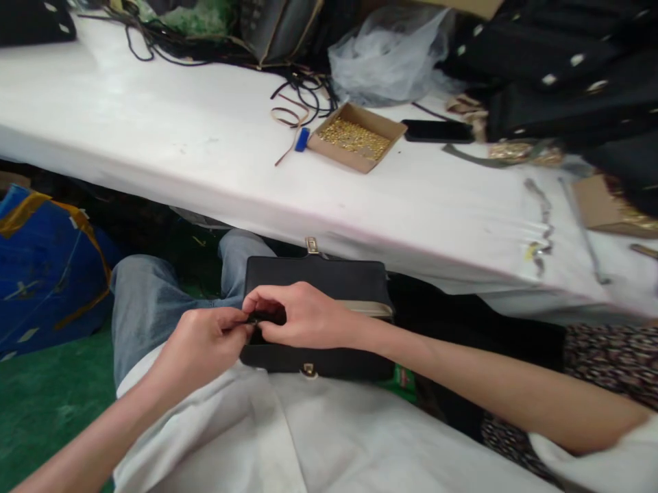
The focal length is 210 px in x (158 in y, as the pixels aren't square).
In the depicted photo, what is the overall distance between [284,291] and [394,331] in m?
0.131

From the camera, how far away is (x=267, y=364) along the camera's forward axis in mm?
292

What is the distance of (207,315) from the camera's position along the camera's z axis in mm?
214

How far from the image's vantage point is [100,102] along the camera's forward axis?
319 millimetres

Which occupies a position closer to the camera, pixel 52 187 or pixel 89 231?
pixel 89 231

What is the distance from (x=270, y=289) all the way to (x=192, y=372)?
0.142 meters

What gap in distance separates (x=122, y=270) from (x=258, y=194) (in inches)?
15.21

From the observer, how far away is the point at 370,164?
0.446 m

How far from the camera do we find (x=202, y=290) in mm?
893

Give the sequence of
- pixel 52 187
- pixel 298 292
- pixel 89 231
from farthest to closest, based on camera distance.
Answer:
pixel 52 187 → pixel 89 231 → pixel 298 292

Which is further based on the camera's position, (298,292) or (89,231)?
(89,231)

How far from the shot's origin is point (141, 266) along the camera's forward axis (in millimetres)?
374

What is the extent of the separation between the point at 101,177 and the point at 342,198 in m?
0.549

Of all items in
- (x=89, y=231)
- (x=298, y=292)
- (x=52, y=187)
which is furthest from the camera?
(x=52, y=187)

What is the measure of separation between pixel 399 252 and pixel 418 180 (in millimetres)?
200

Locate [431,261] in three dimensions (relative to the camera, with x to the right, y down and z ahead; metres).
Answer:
(0.183, 0.038, 0.508)

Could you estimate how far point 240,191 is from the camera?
367mm

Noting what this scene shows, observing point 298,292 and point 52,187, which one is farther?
point 52,187

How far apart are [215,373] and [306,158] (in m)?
0.480

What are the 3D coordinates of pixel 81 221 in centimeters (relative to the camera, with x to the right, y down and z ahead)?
(-67.5, -9.7, 40.1)

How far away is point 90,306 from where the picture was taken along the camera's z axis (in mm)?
527

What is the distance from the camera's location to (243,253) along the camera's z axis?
45.3 cm

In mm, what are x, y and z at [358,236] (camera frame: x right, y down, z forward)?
(48, -24, 447)
